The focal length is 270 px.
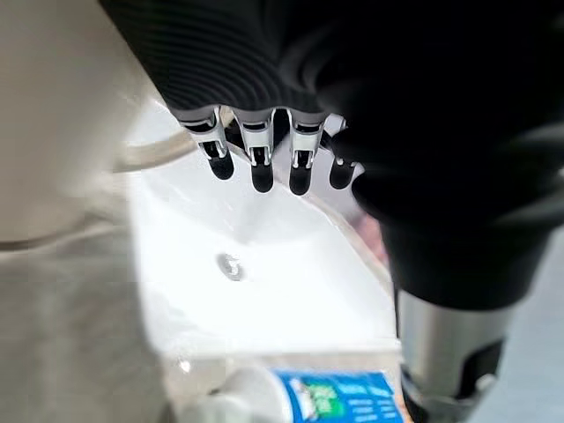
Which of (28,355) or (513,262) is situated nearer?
(513,262)

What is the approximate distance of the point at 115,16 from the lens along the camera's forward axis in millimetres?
63

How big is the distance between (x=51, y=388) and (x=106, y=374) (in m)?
0.019

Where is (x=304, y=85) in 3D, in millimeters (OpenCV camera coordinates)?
(4, -35, 68)

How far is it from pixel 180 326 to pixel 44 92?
145 mm

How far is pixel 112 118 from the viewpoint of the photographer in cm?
15.9

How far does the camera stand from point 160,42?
0.220 ft

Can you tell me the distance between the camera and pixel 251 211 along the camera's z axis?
1.734ft

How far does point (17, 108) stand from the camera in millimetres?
130

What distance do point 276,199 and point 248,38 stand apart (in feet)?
1.607

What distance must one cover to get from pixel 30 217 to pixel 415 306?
18.8cm

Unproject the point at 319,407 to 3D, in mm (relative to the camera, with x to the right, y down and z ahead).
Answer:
(13, 74, 115)

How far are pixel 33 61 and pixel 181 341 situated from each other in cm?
15.8

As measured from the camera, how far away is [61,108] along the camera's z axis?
0.461ft

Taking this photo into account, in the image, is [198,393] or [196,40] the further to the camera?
[198,393]

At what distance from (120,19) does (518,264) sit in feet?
0.344

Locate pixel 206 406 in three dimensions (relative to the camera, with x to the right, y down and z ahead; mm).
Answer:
(-29, 65, 101)

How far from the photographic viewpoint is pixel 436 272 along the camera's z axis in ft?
0.214

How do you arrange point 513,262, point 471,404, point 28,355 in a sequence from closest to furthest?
1. point 513,262
2. point 471,404
3. point 28,355

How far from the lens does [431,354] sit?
78mm

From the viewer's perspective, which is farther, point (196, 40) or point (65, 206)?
point (65, 206)

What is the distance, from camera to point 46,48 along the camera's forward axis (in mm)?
124

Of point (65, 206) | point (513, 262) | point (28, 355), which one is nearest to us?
point (513, 262)
